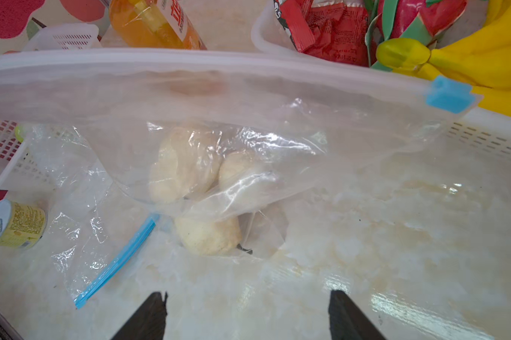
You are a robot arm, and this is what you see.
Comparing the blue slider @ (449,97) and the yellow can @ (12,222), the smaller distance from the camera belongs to the blue slider.
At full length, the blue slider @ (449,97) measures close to 20 millimetres.
